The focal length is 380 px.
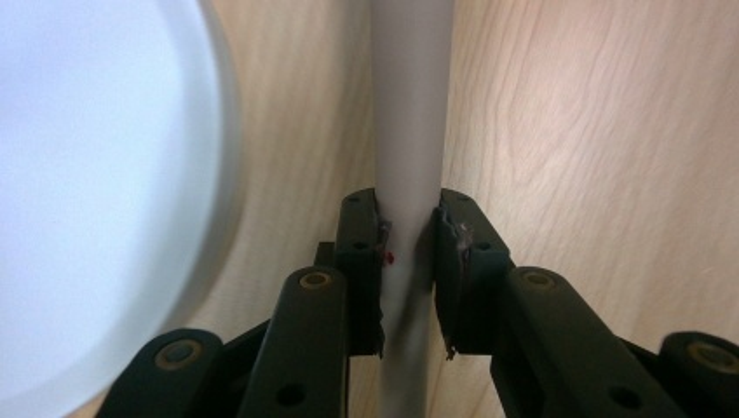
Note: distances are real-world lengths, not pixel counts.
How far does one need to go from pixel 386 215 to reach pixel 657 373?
0.192 ft

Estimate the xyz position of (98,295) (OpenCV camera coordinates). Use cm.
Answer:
(-9.4, 3.0, 13.0)

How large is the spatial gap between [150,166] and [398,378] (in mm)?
105

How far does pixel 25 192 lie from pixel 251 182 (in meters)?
0.08

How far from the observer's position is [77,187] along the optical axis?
13.0cm

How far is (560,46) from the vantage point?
5.03 inches

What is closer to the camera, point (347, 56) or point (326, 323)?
point (326, 323)

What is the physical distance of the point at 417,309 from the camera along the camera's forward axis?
0.10 metres

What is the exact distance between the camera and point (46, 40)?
12.8 centimetres

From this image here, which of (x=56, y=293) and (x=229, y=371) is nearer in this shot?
(x=229, y=371)

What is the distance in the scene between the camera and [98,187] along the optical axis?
0.13 meters

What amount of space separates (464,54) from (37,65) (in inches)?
5.79

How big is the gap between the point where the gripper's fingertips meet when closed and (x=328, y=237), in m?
0.03

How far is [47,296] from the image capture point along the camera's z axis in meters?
0.13

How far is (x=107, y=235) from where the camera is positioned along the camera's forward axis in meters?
0.13

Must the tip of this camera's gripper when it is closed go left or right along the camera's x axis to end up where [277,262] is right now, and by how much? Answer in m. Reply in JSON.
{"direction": "left", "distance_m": 0.043}

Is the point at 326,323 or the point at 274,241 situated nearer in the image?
the point at 326,323

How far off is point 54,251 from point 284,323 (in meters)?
0.12

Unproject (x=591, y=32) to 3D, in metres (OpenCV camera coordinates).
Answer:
(0.076, -0.060, 0.127)

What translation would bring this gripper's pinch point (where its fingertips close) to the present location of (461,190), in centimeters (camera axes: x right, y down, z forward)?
(2.2, -1.3, 1.9)

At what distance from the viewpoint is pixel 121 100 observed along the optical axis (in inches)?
5.02

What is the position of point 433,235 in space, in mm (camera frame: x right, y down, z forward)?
(16, 7, 94)

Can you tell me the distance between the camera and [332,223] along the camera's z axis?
0.13m

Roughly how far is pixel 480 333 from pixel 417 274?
0.067ft

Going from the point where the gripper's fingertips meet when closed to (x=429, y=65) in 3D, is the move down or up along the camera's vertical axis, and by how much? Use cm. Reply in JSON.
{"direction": "up", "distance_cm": 3.6}
